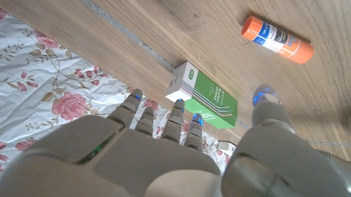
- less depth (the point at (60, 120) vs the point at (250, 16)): the point at (250, 16)
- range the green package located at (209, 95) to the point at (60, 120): 42.6 centimetres
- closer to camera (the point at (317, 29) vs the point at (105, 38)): the point at (317, 29)
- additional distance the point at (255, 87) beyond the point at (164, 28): 6.0 centimetres
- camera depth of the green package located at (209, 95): 37.3 centimetres
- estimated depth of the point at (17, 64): 42.8 centimetres
